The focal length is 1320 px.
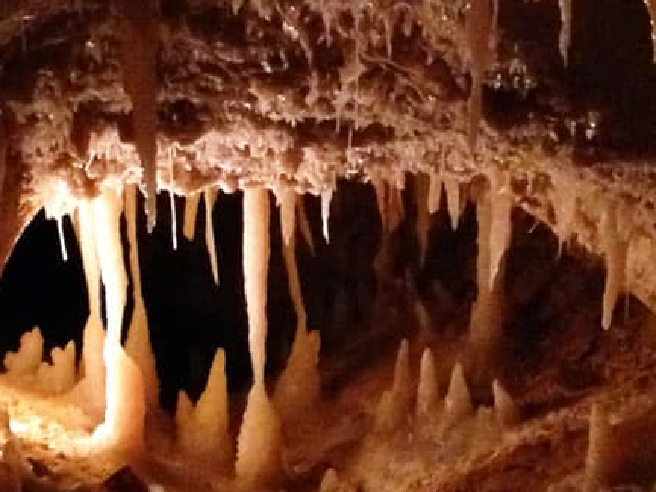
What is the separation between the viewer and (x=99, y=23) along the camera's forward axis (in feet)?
13.1

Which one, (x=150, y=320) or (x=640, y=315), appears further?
(x=150, y=320)

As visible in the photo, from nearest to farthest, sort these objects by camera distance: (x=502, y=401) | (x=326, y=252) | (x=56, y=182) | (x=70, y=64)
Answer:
(x=70, y=64), (x=56, y=182), (x=502, y=401), (x=326, y=252)

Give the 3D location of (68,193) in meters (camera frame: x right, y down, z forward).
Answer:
(-1.01, -0.21, 5.17)

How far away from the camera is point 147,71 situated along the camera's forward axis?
13.1 ft

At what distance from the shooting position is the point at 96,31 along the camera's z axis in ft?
13.3

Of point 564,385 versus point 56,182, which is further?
point 564,385

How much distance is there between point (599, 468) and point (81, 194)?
241 centimetres

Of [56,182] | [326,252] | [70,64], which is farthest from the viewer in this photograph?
[326,252]

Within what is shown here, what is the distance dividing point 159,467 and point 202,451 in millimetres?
331

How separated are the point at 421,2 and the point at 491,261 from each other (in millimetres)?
3138

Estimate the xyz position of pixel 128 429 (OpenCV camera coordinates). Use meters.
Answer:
(-0.98, 0.90, 6.56)

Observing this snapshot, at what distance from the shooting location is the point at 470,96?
441cm

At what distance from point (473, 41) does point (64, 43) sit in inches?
50.9

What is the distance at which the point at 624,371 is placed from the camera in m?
6.83

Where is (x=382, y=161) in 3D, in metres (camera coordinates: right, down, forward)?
(0.23, -0.35, 5.50)

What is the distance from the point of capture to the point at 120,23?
3.89 m

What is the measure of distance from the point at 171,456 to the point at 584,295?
256cm

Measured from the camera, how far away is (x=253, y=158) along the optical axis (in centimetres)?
536

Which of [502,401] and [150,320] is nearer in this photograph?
[502,401]

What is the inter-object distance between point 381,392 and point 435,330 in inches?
29.1

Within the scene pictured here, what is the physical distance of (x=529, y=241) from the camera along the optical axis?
8179 millimetres

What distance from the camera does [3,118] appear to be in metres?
4.40
